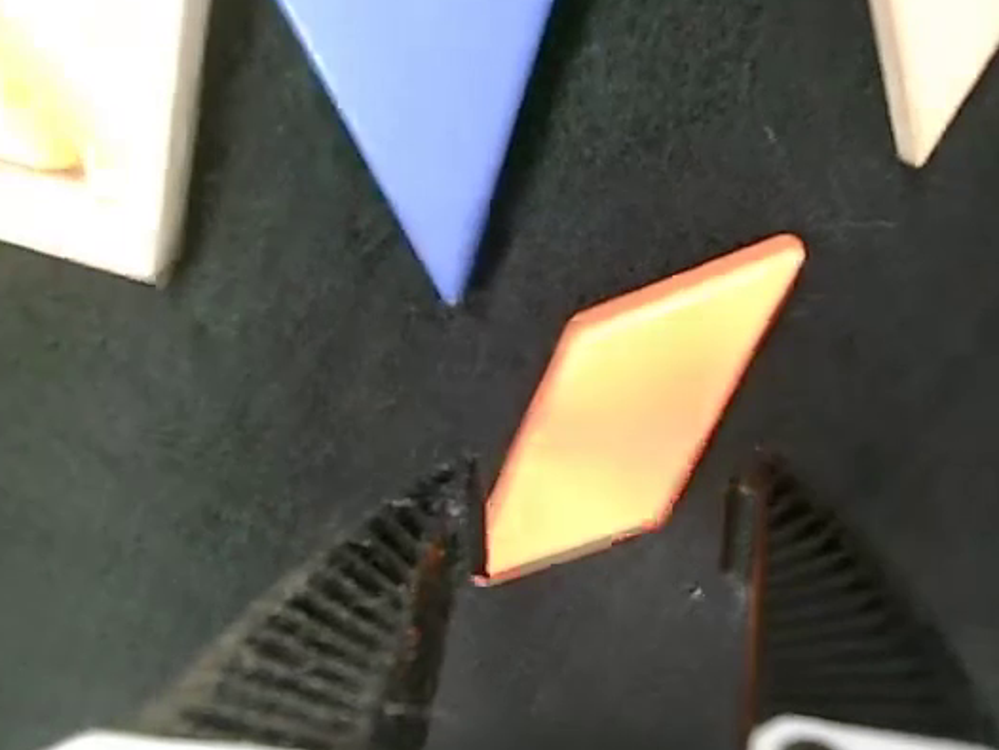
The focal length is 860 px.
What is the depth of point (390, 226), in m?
0.129
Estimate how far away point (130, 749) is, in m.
0.077
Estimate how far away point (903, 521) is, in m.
0.150
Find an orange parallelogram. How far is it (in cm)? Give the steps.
Position in the image: (637, 409)
Opposite edges: (548, 363), (706, 448)
Apparent size = sqrt((706 - 548)**2 + (448 - 363)**2) = 179 px
Physical size ~ 2.9 cm
Depth = focal length * physical size / apparent size = 860 * 2.9 / 179 = 13.9 cm
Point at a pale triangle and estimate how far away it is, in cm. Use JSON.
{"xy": [950, 12], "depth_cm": 11.1}
